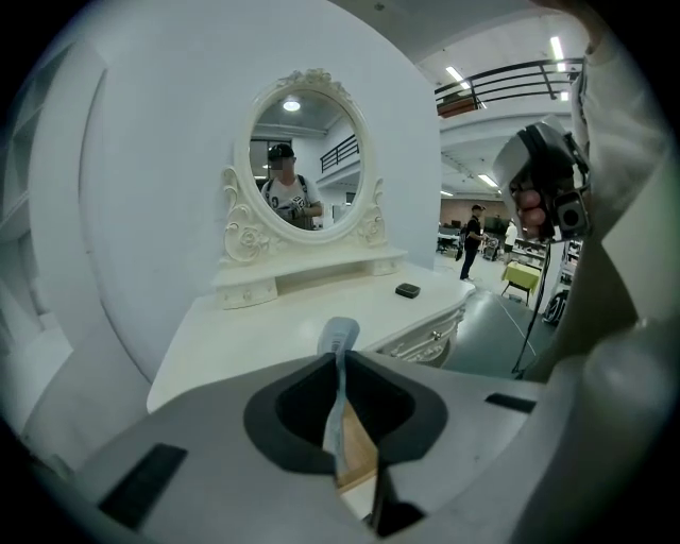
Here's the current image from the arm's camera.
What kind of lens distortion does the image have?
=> Strong fisheye distortion with dark corners
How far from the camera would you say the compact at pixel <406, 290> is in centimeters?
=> approx. 48.3 cm
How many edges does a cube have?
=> Twelve
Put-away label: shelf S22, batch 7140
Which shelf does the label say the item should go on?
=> The item should go on shelf S22.
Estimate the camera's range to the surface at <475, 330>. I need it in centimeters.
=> approx. 122.0 cm
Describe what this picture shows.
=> A fisheye view from a gripper holding a slim, pale grey-blue object in front of an ornate white vanity table with an oval mirror, with a large open room in the background.
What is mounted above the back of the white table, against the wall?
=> An ornate oval mirror
